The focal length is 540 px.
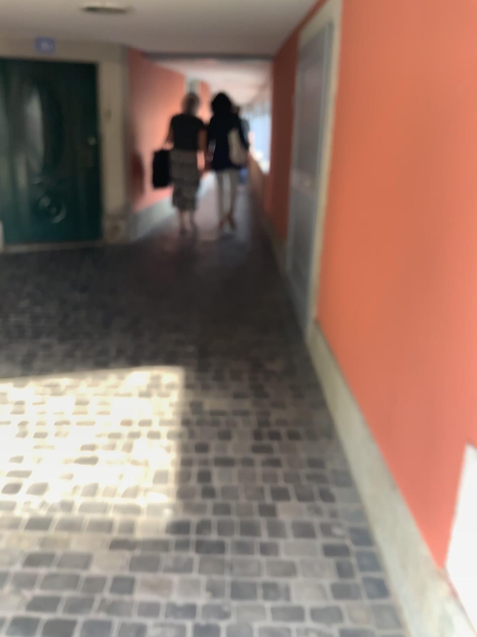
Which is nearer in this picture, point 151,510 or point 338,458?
point 151,510

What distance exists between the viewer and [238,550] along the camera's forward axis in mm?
1888

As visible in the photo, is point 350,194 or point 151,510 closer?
point 151,510

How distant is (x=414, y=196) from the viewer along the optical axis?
1725mm

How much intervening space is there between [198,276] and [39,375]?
2045 millimetres

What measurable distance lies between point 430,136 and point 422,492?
3.42ft

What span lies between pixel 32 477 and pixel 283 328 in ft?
6.71

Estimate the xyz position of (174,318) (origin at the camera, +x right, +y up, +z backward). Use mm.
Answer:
(-455, -50, -3879)

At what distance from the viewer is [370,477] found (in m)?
2.09

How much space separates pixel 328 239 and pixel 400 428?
155 cm

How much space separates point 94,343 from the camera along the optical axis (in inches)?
136

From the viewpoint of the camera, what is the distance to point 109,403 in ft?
9.11

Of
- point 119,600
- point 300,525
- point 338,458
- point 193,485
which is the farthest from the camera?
point 338,458

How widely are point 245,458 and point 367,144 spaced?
1.45 m

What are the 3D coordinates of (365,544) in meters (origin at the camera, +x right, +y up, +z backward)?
(0.45, -0.83, -1.93)

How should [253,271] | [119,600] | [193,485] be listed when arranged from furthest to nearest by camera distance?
[253,271]
[193,485]
[119,600]

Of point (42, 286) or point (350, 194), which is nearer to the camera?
point (350, 194)

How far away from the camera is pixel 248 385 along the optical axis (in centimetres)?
301

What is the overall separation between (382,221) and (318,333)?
1.31 m

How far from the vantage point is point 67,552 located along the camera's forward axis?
185 centimetres

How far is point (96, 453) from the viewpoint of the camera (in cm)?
237

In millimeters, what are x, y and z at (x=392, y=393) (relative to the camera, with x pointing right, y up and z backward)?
(546, -287, -1909)

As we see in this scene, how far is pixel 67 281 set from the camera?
462 centimetres
